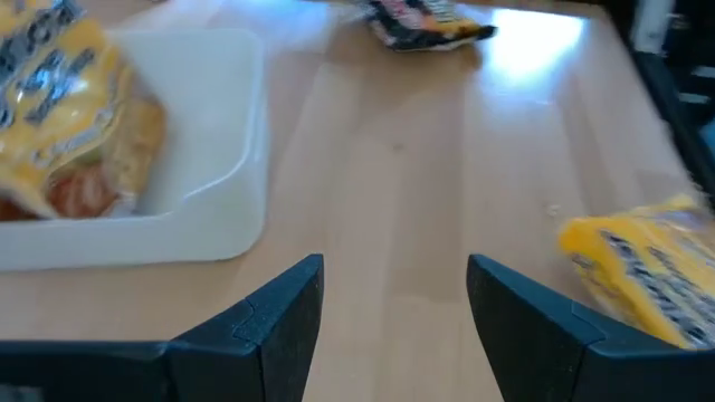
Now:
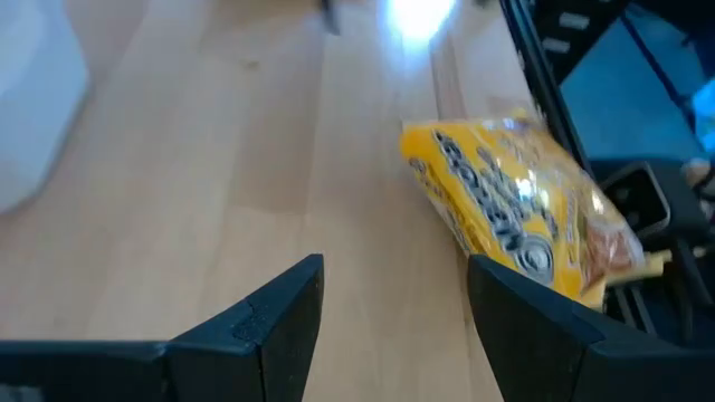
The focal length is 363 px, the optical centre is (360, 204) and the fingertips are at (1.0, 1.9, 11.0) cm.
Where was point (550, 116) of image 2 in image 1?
[709, 189]
